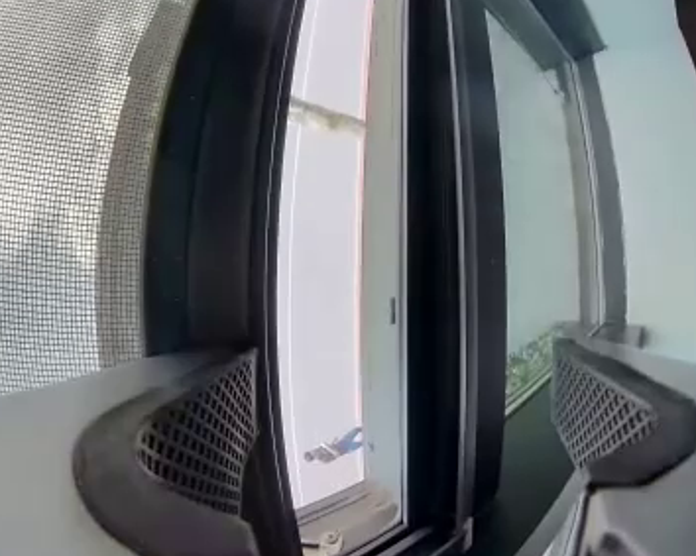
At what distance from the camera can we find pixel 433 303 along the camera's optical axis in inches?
6.67

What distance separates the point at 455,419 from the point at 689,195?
86.9 cm

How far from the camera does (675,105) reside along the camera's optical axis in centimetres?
39.9

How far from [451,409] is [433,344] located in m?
0.041

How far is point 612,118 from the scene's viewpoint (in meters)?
0.551

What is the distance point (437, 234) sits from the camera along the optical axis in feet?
0.538

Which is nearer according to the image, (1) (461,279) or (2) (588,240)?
(1) (461,279)

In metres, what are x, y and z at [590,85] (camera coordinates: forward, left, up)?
(0.575, -0.722, 0.555)

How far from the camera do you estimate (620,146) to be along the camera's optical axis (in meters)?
0.552

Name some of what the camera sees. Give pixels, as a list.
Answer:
- bar (236, 191)

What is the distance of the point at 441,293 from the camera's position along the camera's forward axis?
0.166 meters

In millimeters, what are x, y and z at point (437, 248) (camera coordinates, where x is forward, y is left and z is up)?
(165, -51, 16)

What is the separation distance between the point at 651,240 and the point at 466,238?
2.655 ft

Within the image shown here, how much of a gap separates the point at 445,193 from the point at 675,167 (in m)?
0.854

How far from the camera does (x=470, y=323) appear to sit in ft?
0.530

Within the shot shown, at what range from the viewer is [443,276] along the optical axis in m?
0.165

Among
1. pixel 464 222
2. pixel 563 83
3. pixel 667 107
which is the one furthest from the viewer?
pixel 563 83

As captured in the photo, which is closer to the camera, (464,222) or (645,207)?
(464,222)
